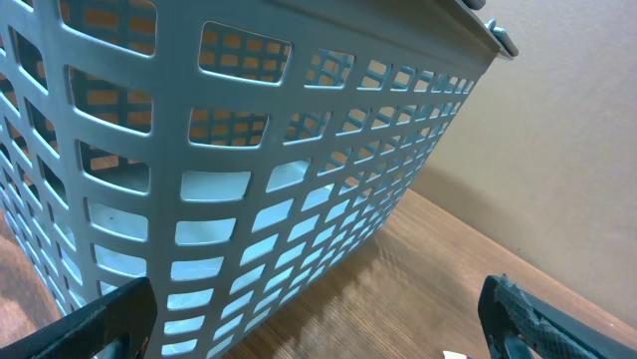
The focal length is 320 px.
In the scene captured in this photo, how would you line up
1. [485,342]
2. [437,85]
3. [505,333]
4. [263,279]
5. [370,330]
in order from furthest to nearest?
[485,342]
[370,330]
[437,85]
[263,279]
[505,333]

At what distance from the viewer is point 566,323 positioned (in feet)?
0.216

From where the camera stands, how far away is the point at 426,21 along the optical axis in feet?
0.496

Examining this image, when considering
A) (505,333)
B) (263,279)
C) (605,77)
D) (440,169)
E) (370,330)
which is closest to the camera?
(505,333)

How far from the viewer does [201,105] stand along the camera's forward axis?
0.091 metres

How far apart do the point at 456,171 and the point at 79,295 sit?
1.958ft

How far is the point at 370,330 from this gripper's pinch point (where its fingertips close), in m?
0.261

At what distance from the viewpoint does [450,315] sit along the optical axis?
0.378m

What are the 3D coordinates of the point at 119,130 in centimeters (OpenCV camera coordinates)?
(-5.7, -1.4, 9.1)

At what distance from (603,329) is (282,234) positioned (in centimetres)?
53.3

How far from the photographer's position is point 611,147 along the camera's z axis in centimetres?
46.7

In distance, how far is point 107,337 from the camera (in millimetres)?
75

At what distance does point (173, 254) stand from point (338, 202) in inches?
4.50

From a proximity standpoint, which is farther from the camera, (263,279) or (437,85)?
(437,85)

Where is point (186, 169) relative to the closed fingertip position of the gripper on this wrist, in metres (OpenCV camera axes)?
(-0.041, -0.037, 0.006)

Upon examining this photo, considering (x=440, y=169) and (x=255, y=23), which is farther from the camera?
(x=440, y=169)

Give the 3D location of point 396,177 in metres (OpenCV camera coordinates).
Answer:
(0.070, -0.003, 0.296)

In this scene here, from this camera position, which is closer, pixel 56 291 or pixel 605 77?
pixel 56 291

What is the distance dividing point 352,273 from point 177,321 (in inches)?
9.92

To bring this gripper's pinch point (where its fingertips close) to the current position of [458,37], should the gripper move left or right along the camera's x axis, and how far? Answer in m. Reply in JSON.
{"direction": "right", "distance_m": 0.083}

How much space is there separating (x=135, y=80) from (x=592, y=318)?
2.071 feet

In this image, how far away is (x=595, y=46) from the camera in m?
0.458

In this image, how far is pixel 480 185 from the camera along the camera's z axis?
1.939 feet

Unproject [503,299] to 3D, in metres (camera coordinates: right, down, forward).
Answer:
(0.048, 0.031, 0.083)

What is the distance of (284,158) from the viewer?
13.1cm

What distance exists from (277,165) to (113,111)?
24.2 cm

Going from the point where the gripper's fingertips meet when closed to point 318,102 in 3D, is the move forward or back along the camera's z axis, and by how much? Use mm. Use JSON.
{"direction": "forward", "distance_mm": 31}
